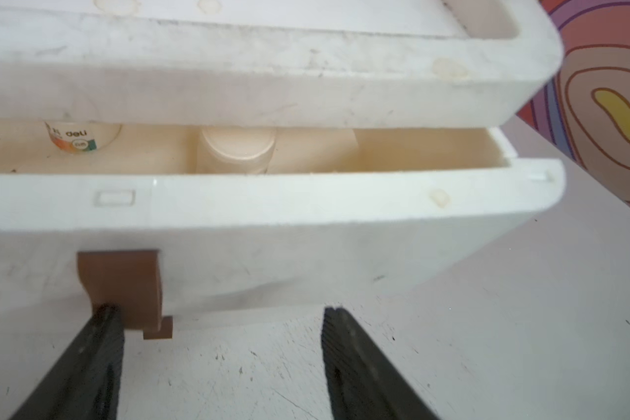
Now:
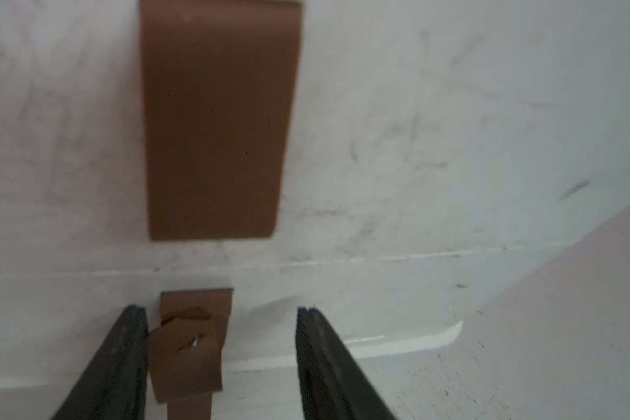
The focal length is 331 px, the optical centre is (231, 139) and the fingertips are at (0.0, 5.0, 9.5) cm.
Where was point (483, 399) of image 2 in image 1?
[376, 323]
